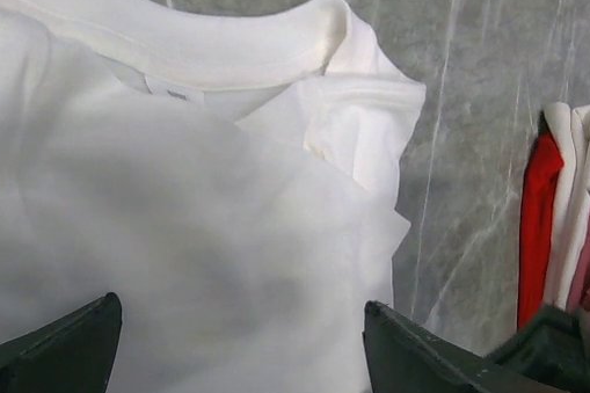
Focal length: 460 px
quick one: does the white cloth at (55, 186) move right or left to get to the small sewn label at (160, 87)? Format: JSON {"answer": "right"}
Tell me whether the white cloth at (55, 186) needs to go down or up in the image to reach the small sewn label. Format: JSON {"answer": "up"}
